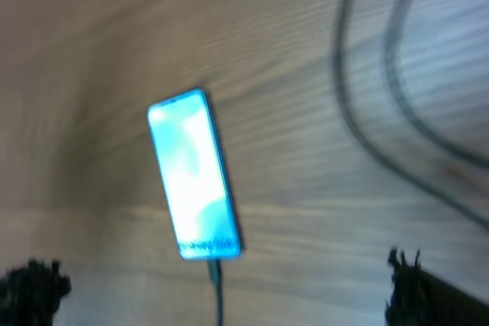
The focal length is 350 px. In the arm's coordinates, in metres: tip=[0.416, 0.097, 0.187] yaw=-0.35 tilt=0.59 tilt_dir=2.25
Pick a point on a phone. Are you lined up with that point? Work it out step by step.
Phone: pixel (180, 116)
Going straight down, the gripper lands at: (358, 169)
Offset right in the image ≈ -0.163 m
Offset up in the image ≈ 0.037 m
Image right, in the arm's axes = (cos(yaw), sin(yaw)) = (cos(-0.35), sin(-0.35)) = (0.939, -0.343)
Image up, in the arm's axes = (-sin(yaw), cos(yaw)) = (0.343, 0.939)
Move = offset right × image right + offset up × image up = -0.163 × (0.939, -0.343) + 0.037 × (0.343, 0.939) = (-0.140, 0.091) m
Goal = tip + move = (0.416, 0.097) + (-0.140, 0.091) = (0.276, 0.188) m
Length of the move = √((-0.140)² + 0.091²) = 0.167 m
Lined up (within 0.02 m)? 0.167 ≥ 0.02, so no
